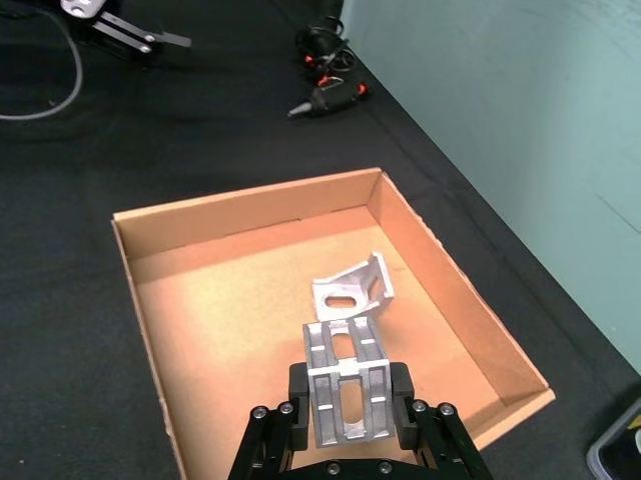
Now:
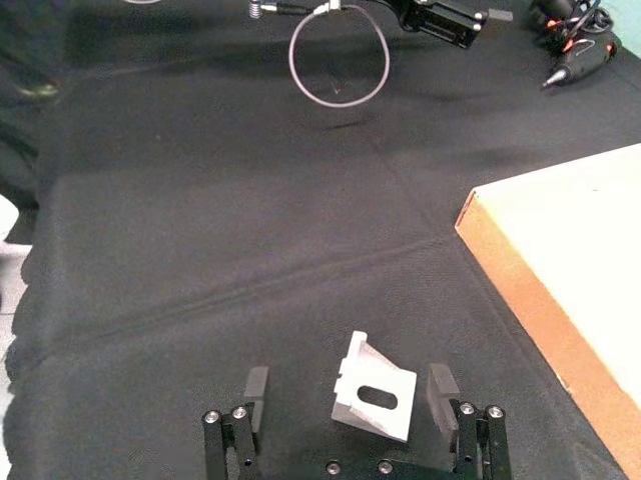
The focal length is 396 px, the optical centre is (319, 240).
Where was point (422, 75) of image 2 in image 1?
[167, 95]
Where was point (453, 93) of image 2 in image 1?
[193, 116]
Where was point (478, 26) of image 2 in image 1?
[147, 48]
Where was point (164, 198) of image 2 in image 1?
out of view
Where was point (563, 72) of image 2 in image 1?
[308, 105]
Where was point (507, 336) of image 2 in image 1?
[131, 374]
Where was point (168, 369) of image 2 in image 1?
out of view
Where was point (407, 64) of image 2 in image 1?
[156, 83]
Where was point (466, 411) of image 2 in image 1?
on the gripper
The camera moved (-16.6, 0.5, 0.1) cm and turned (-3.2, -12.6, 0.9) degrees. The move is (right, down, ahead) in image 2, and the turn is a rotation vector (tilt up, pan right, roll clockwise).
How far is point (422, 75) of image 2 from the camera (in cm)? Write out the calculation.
Match in image 1: (167, 95)
Lens distortion: small
With the camera's turn undone = (167, 95) rotated by (3.2, 12.6, -0.9) degrees = (256, 80)
Parallax in x = 256 − 422 = -166 px
Pixels from centre = 256 − 319 = -63 px
Depth = (focal length × move right − pixels from centre × move ahead) / parallax = (396 × (-16.6) − (-63) × 0.1) / (-166) = (-6573.6 − (-6.3)) / (-166) = -6567.3 / (-166) = 39.6 cm
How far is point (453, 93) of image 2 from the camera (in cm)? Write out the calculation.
Match in image 1: (193, 116)
Lens distortion: small
With the camera's turn undone = (193, 116) rotated by (3.2, 12.6, -0.9) degrees = (281, 99)
Parallax in x = 281 − 453 = -172 px
Pixels from centre = 281 − 319 = -38 px
Depth = (focal length × move right − pixels from centre × move ahead) / parallax = (396 × (-16.6) − (-38) × 0.1) / (-172) = (-6573.6 − (-3.8)) / (-172) = -6569.8 / (-172) = 38.2 cm
